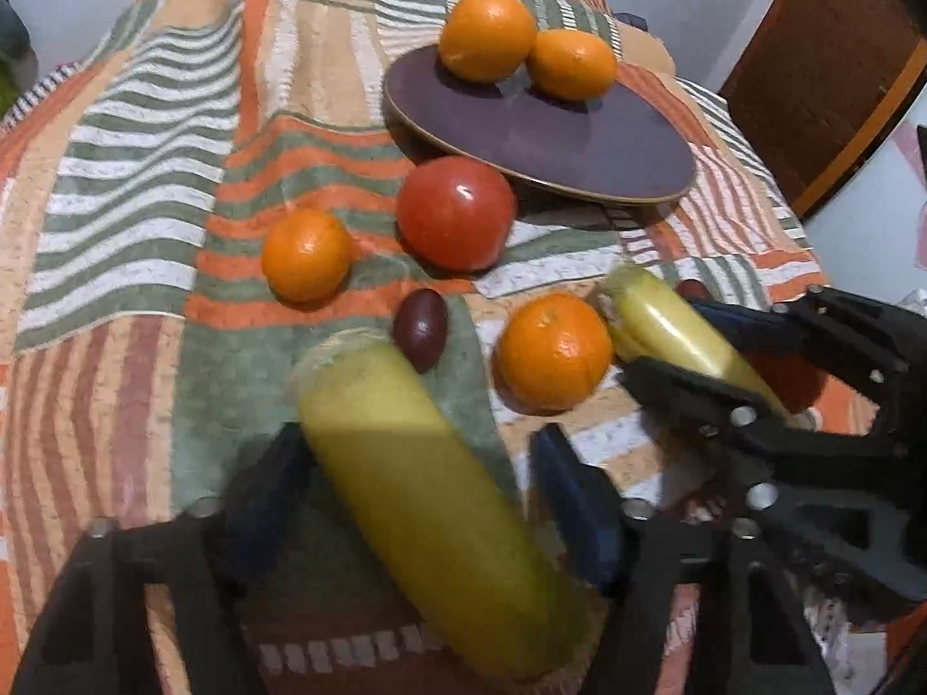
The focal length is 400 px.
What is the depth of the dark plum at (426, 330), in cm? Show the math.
Physical span ≈ 1.8 cm
Opposite edges: (392, 321), (447, 337)
Apparent span = √((447 - 392)² + (337 - 321)²) = 57 px
Distance from the camera = focal length × physical span / apparent span = 400 × 1.8 / 57 = 12.6 cm
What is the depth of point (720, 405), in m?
0.093
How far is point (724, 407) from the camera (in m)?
0.092
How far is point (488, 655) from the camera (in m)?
0.067
